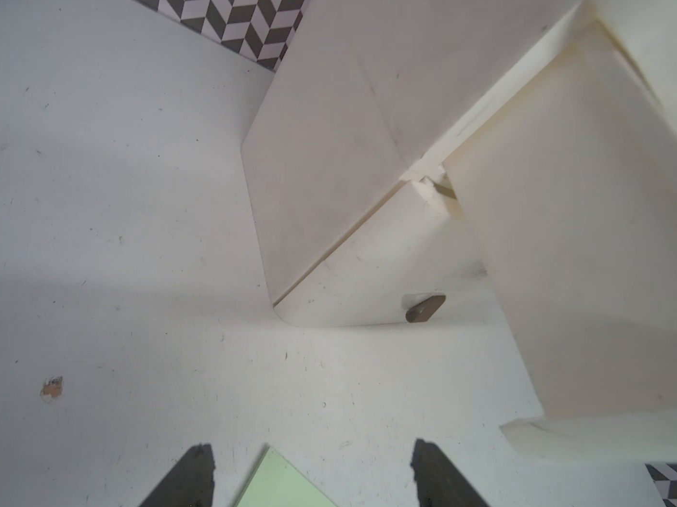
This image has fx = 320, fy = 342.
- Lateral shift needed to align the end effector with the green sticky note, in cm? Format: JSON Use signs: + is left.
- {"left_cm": 0.9}
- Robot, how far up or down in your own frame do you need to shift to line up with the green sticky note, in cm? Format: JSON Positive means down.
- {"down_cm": 13.7}
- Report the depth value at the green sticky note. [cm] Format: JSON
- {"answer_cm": 20.7}
